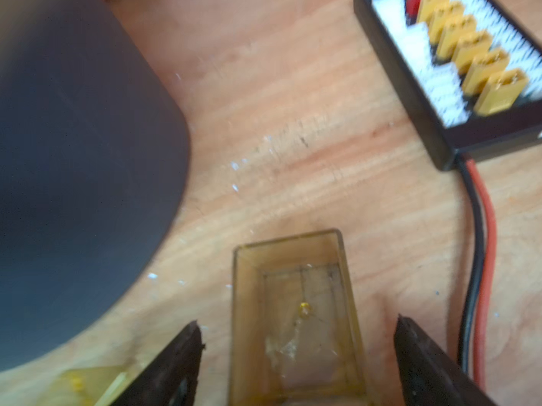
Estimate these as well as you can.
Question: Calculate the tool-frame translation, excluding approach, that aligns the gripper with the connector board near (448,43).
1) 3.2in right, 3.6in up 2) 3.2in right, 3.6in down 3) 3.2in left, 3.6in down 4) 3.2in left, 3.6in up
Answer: 1) 3.2in right, 3.6in up

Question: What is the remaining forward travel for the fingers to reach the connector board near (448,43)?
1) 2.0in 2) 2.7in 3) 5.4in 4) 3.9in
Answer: 4) 3.9in

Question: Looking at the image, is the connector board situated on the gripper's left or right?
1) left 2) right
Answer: 2) right

